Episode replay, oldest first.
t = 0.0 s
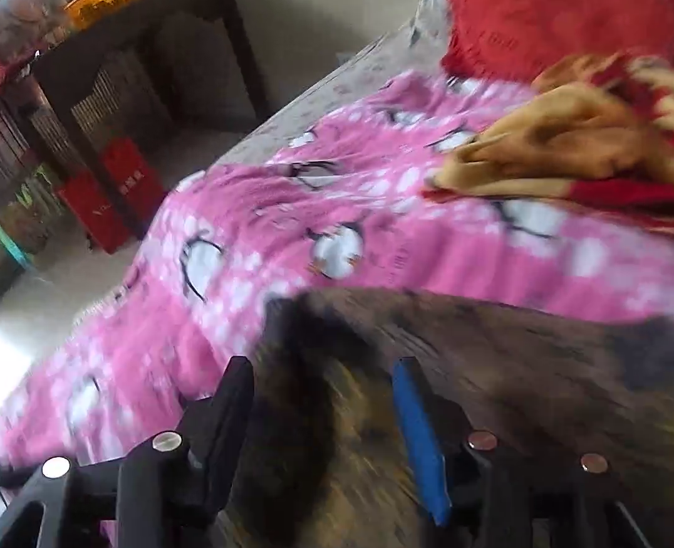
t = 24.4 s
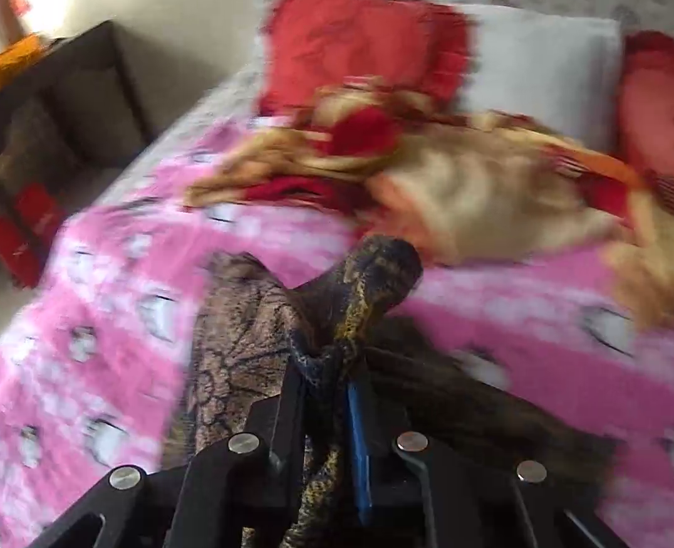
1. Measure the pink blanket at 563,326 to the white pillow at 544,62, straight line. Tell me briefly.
Just about 0.489 m.
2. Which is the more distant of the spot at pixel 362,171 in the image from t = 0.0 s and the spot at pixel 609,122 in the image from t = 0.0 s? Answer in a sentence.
The spot at pixel 362,171 in the image from t = 0.0 s is the more distant one.
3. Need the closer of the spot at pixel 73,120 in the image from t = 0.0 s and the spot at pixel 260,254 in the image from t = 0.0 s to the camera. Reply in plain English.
The spot at pixel 260,254 in the image from t = 0.0 s, I think.
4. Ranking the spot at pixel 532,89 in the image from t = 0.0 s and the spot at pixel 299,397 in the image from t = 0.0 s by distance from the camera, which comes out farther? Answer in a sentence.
It would be the spot at pixel 532,89 in the image from t = 0.0 s.
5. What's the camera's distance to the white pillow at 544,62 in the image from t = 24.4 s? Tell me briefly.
Around 0.498 m.
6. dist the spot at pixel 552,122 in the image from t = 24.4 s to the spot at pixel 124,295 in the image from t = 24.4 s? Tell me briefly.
About 0.649 m.
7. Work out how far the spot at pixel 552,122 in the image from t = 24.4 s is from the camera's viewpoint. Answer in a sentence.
Its depth is about 0.514 m.
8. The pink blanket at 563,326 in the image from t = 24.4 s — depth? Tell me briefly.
0.249 m.
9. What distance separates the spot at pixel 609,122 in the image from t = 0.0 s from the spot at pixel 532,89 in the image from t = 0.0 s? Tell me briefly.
Best guess: 0.263 m.
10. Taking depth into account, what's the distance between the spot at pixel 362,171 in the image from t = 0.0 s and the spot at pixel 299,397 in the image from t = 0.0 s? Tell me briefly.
Looks like 0.212 m.
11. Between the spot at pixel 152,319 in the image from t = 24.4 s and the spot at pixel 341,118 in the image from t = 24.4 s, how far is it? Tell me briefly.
Around 0.266 m.
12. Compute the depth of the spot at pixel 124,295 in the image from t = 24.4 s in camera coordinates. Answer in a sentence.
I'd say 0.370 m.
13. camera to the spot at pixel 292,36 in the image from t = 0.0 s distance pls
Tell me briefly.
Maybe 1.299 m.
